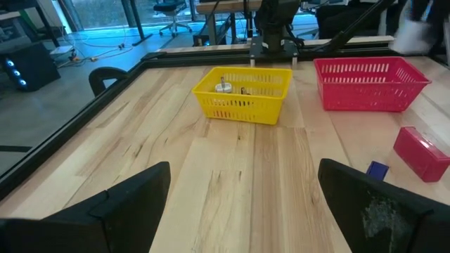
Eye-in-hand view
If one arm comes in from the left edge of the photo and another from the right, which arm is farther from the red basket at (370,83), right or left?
left
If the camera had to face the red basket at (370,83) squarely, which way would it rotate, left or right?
right
